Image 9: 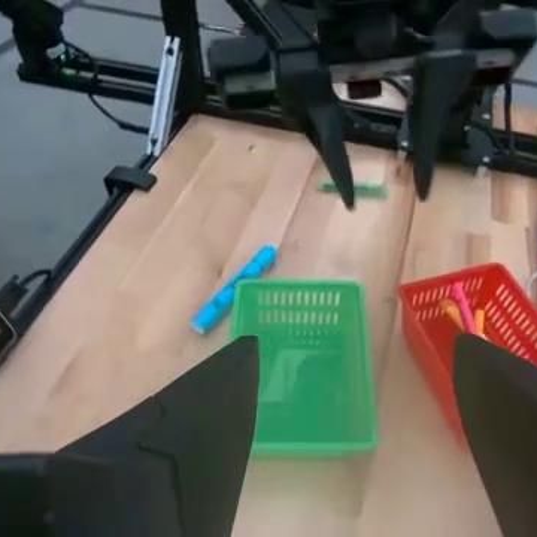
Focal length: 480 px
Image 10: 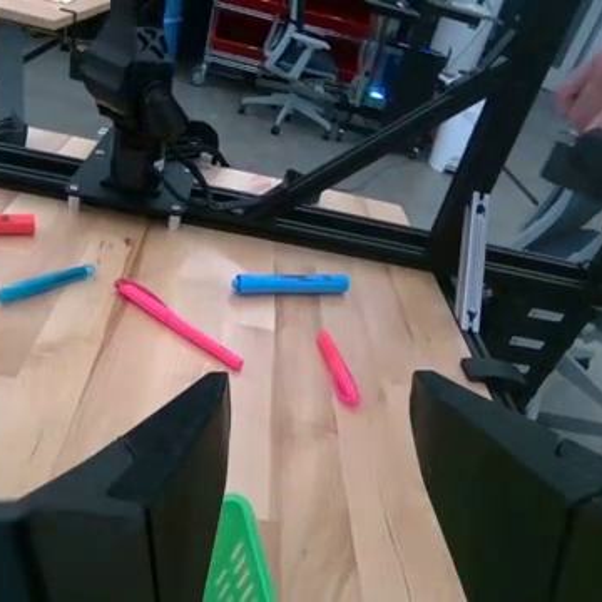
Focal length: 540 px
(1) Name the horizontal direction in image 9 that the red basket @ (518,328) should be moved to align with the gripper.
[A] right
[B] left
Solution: [B] left
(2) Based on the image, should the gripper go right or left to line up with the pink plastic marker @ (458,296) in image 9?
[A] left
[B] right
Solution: [B] right
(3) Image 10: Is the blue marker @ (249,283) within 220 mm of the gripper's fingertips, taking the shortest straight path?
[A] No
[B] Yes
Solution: [A] No
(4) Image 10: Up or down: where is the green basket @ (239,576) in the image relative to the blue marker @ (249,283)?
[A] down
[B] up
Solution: [A] down
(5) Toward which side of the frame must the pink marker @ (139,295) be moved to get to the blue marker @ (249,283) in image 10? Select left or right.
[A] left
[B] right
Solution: [B] right
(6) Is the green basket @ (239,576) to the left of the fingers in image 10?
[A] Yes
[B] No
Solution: [A] Yes
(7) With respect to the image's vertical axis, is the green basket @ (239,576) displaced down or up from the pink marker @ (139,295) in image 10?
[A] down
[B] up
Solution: [A] down
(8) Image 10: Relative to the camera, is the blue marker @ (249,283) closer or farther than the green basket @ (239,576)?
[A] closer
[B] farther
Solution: [B] farther
